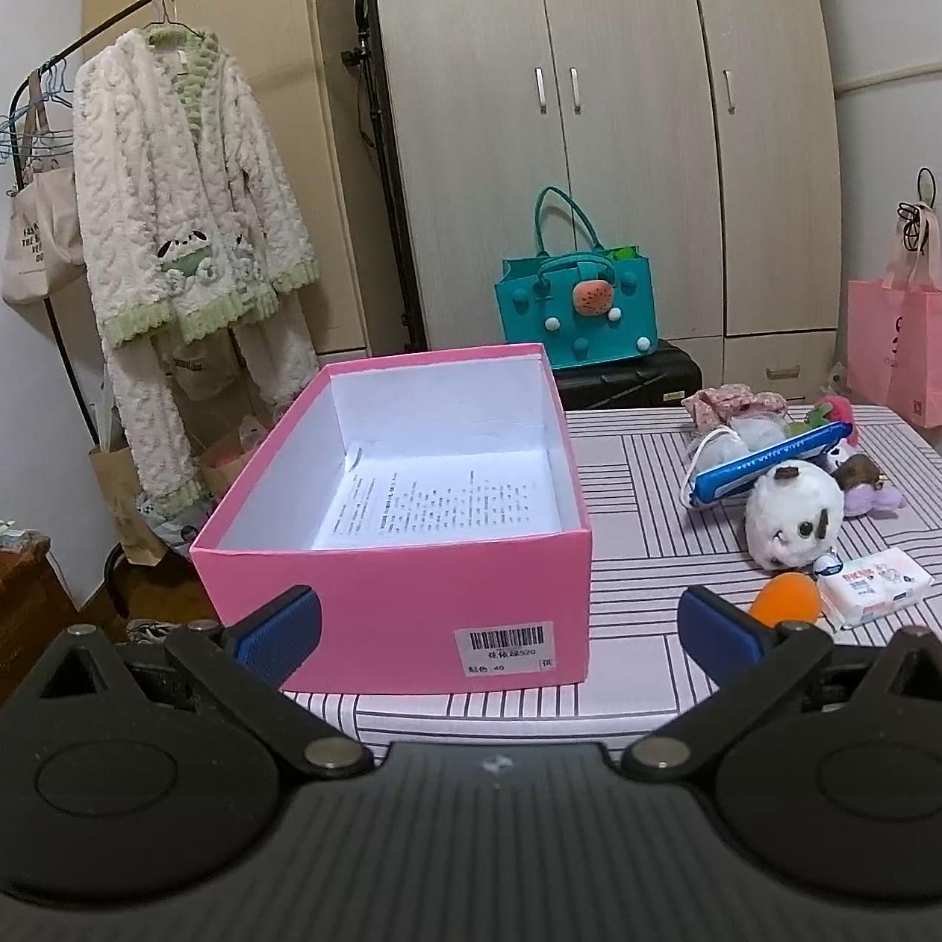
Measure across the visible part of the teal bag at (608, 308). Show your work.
True span ~ 32.0 cm
Opposite edges: (521, 258), (657, 337)
Span in pixels = sqrt((657 - 521)**2 + (337 - 258)**2) = 157 px
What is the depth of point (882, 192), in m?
0.92
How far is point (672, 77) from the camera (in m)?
0.96
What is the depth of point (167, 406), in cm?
89.4
